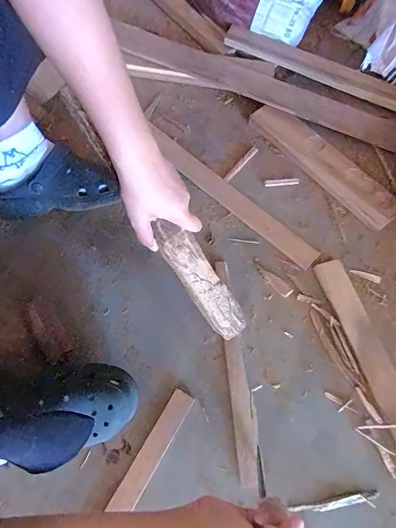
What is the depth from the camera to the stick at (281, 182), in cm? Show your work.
Edge pixels: (263, 184), (299, 181)
Actual size across the view ≈ 6.8 cm
Size in the image = √((299 − 263)² + (184 − 181)²) = 36 px
Focal length ≈ 340 px
Depth = focal length × actual size ÷ size in the image = 340 × 6.8 ÷ 36 = 64.2 cm
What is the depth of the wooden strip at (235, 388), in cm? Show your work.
Edge pixels: (225, 262), (251, 489)
Actual size across the view ≈ 35.0 cm
Size in the image = √((251 − 225)² + (489 − 262)²) = 228 px
Depth = focal length × actual size ÷ size in the image = 340 × 35.0 ÷ 228 = 52.2 cm
